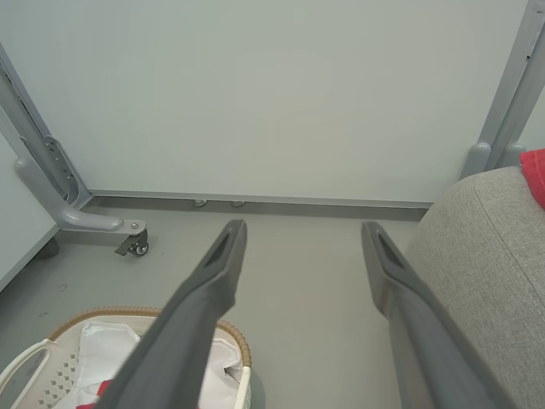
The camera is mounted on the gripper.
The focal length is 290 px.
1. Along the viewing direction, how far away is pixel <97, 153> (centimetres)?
72.1 centimetres, roughly.
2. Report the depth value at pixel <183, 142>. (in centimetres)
About 65.9 centimetres.
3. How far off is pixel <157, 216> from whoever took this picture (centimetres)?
82.5 centimetres from the camera.
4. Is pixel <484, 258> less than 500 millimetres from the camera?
yep
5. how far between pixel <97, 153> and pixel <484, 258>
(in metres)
Roughly 0.797 metres in a straight line.
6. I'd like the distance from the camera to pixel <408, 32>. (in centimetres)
Maybe 44.8 centimetres.
